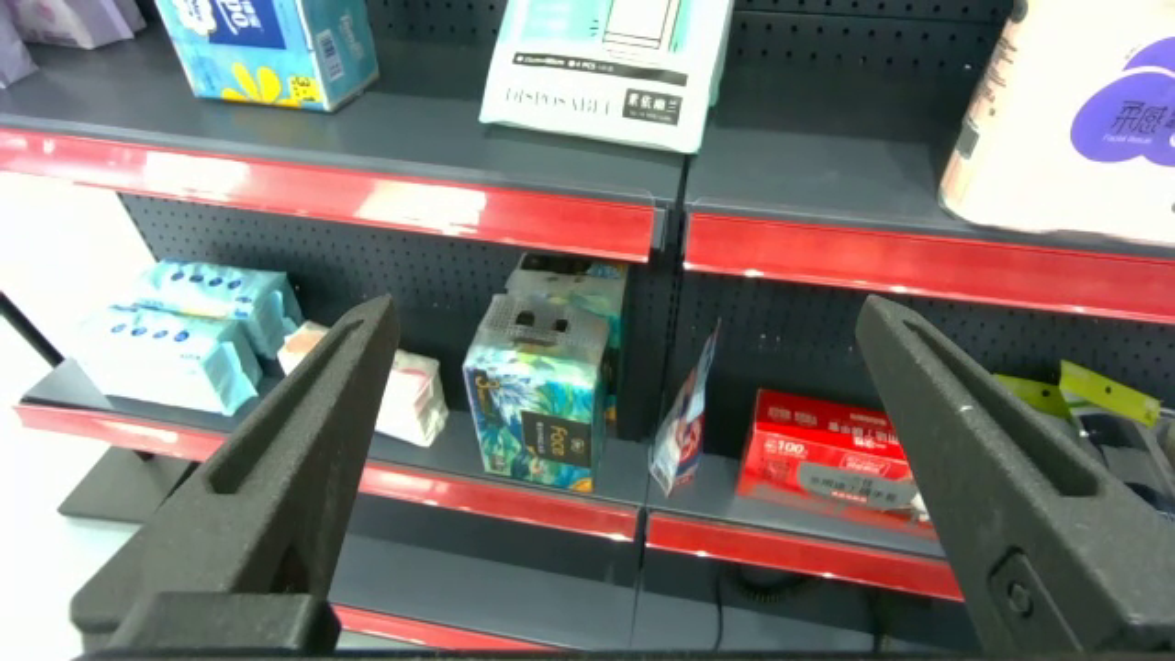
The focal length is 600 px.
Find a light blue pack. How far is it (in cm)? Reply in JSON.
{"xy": [169, 358], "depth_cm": 72.7}
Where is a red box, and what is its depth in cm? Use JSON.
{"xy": [827, 456], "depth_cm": 63.4}
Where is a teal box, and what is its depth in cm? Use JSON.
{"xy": [270, 52], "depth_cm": 48.9}
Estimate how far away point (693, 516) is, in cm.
68.6
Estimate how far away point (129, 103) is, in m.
0.517
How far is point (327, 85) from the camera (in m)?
0.502
